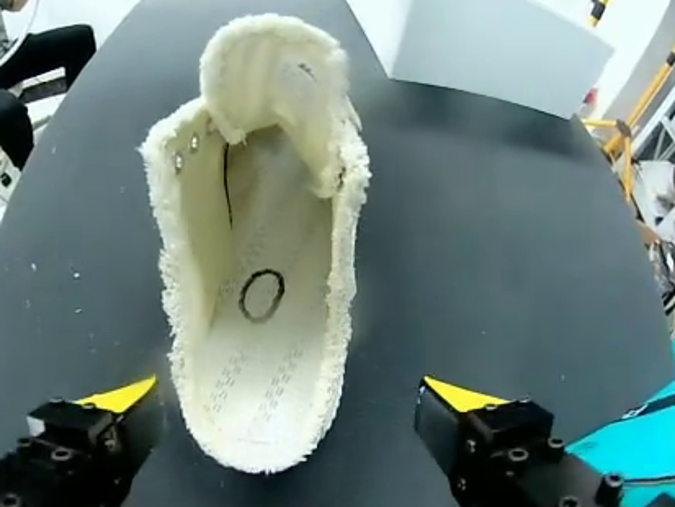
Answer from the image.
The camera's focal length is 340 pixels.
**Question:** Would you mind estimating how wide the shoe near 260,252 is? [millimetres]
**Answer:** My estimate is 75 millimetres.

